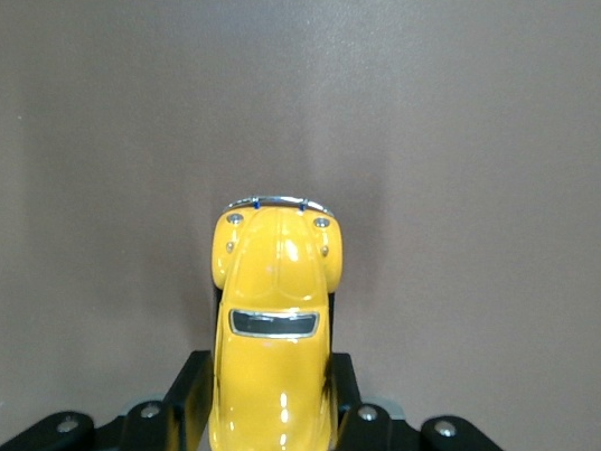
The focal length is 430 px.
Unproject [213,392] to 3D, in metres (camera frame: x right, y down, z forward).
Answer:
(-0.030, 0.057, 0.150)

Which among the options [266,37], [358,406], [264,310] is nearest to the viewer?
[358,406]

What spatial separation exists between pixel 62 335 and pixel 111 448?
0.083 m

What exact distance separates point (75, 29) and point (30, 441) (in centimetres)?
14.2

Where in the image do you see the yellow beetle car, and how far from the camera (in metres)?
(275, 369), 0.140 metres

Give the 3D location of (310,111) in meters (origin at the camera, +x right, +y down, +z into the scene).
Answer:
(0.004, -0.045, 0.171)

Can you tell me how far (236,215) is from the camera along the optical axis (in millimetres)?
152

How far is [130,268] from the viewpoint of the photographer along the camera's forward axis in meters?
0.173

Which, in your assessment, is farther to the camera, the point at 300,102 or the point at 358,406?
the point at 300,102

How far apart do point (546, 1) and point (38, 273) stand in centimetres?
23.1

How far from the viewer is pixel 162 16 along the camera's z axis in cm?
16.5

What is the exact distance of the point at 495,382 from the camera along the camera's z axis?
0.604ft

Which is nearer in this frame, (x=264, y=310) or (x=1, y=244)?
(x=264, y=310)

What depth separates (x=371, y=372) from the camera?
18.1cm

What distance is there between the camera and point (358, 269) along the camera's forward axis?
17.7 centimetres

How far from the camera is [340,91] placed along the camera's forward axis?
17.1cm

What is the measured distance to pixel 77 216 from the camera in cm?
17.0

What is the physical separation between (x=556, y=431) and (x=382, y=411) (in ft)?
0.397
